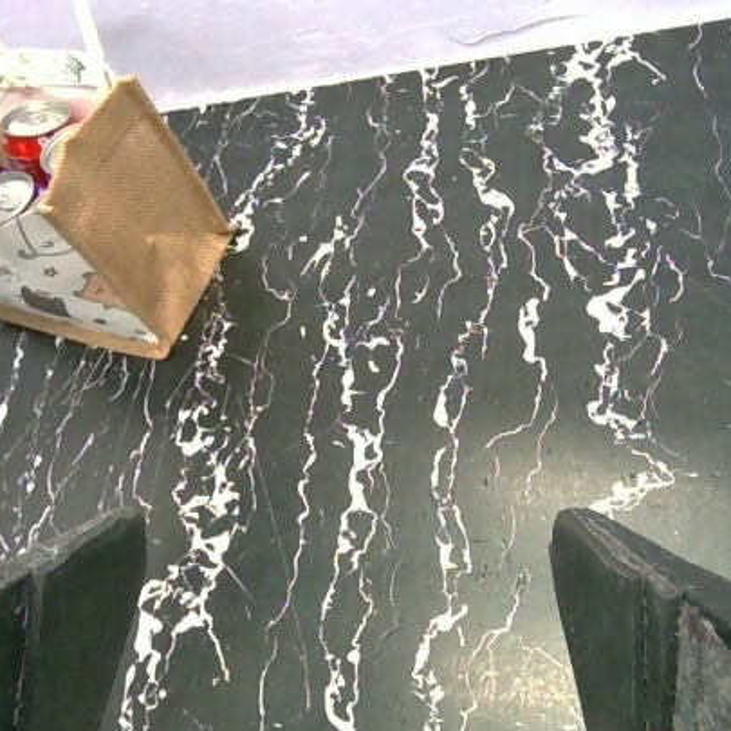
the bag at (x=107, y=266) left or right of hand ... Left
tool tip to the bag at (x=107, y=266) along axis ... 324 millimeters
